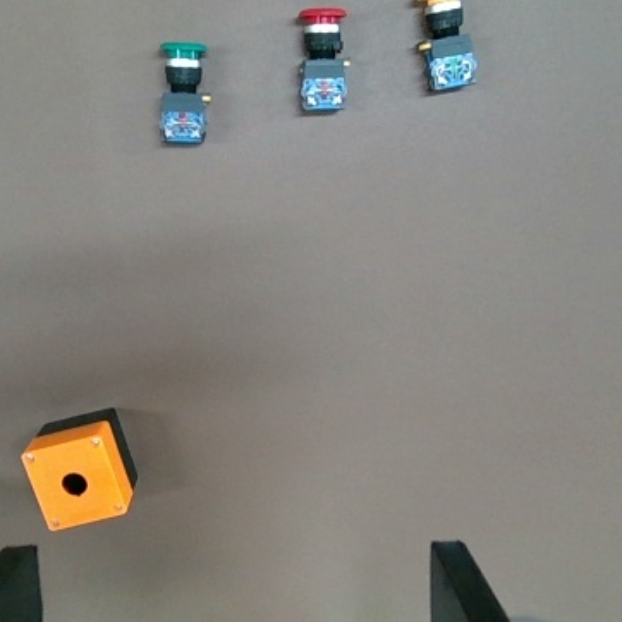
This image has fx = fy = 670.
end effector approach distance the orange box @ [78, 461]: 39 centimeters
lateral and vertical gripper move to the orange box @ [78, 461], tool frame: 16 centimeters to the left; 11 centimeters down
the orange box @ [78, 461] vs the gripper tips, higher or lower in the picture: higher
